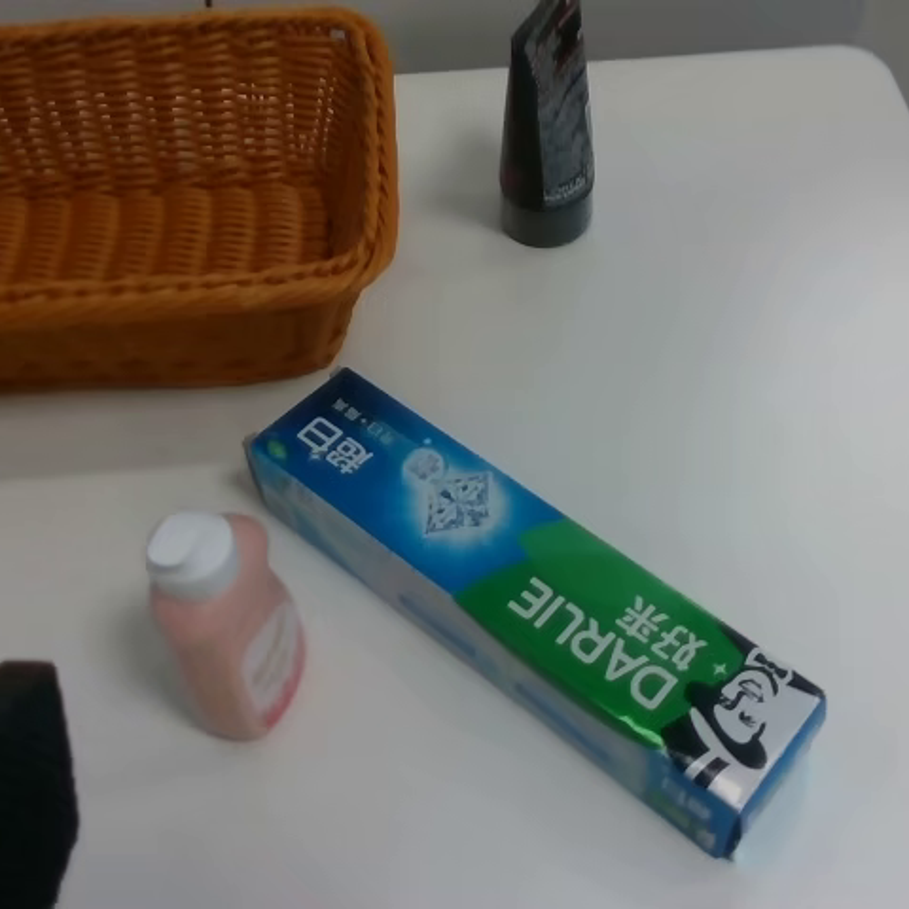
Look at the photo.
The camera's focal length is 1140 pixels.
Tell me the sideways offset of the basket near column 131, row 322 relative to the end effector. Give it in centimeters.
15.4 centimeters to the left or so.
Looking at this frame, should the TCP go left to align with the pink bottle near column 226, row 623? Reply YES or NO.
YES
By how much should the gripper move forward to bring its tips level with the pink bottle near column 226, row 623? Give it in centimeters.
The pink bottle near column 226, row 623: 22.2 centimeters.
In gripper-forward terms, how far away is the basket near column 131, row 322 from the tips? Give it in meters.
Around 0.350 meters to go.
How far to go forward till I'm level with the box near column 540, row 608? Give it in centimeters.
The box near column 540, row 608: 26.2 centimeters.
